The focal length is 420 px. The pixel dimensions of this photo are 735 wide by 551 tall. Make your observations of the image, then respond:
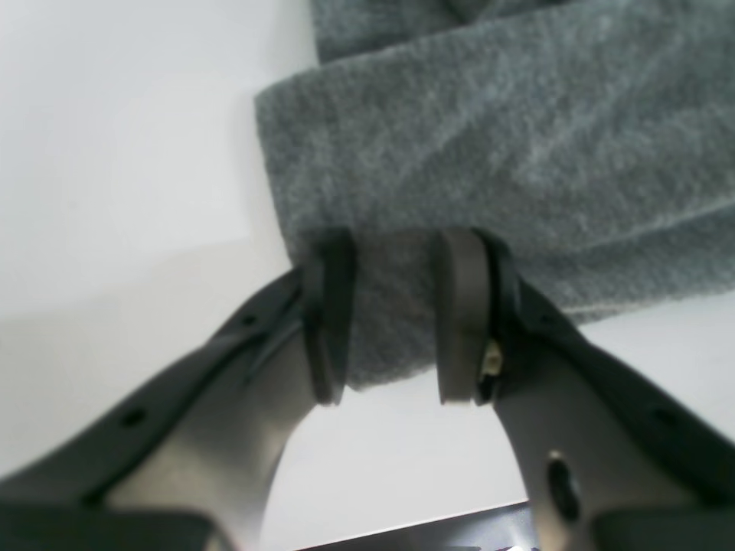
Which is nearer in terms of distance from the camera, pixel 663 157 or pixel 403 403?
pixel 663 157

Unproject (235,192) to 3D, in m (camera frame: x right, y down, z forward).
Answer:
(-0.034, -0.022, 0.113)

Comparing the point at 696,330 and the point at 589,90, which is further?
the point at 696,330

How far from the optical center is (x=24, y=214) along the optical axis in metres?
0.120

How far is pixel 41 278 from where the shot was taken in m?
0.125

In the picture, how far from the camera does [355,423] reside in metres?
0.133

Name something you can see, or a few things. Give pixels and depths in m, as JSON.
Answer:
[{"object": "T-shirt", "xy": [580, 153], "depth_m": 0.097}]

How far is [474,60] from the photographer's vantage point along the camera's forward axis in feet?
0.307

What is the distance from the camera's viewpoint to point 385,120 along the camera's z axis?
0.098 meters

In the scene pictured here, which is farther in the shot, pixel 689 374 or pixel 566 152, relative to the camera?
pixel 689 374

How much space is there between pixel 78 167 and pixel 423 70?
9.2 cm

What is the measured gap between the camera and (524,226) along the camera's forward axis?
0.102 m

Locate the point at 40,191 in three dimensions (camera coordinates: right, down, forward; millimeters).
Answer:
(-86, -22, 118)

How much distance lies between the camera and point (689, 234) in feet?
0.332

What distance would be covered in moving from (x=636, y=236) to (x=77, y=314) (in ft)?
0.514

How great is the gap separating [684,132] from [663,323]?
0.057 m

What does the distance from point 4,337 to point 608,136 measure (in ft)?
0.581

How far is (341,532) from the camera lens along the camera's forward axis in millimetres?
147
